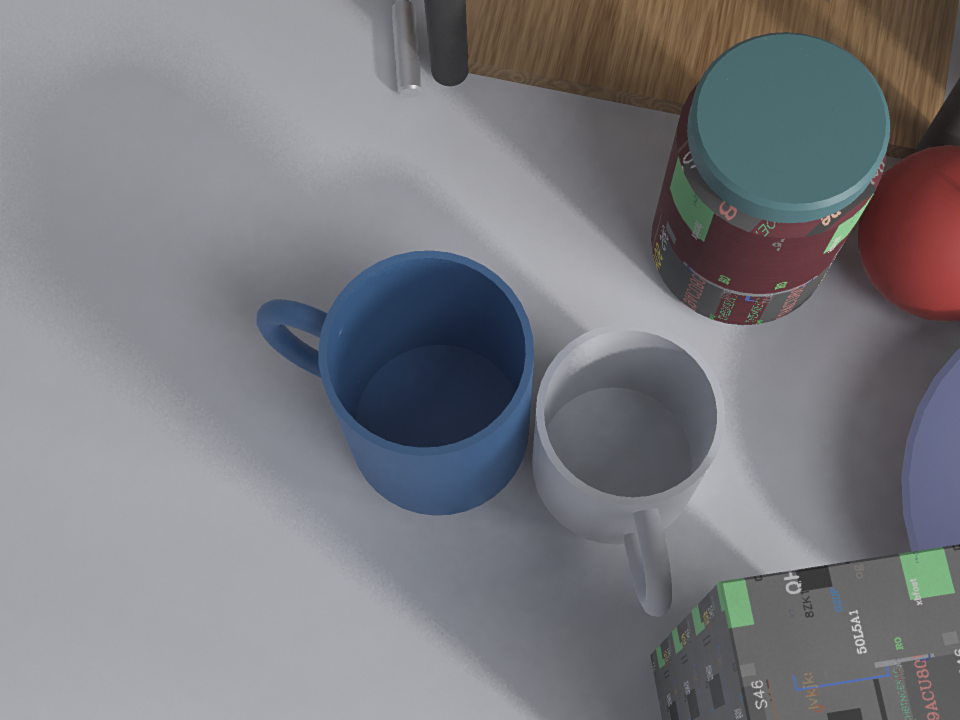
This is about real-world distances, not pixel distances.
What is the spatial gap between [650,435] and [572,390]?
41mm

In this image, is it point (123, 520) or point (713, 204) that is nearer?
point (713, 204)

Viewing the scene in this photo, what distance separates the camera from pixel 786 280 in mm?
574

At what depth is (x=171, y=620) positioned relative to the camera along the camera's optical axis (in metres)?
0.596

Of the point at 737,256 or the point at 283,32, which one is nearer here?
the point at 737,256

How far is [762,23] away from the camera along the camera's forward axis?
0.662 meters

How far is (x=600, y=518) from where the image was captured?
0.556m

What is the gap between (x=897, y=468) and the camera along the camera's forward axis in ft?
2.001

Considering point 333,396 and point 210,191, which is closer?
point 333,396

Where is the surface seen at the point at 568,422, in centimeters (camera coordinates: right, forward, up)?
(3.8, 61.4, -2.7)

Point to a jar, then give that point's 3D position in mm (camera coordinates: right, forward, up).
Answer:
[768, 176], at (104, 515, 66)

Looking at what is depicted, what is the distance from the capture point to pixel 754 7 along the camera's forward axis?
0.665 meters

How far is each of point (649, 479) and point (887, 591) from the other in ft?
0.705

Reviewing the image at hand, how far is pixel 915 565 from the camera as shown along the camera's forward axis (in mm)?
398

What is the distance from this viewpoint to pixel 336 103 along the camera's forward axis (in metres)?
0.667

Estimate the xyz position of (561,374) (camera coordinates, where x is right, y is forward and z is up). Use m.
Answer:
(0.032, 0.561, -0.006)

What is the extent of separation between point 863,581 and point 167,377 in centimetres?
34.1

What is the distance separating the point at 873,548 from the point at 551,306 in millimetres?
172
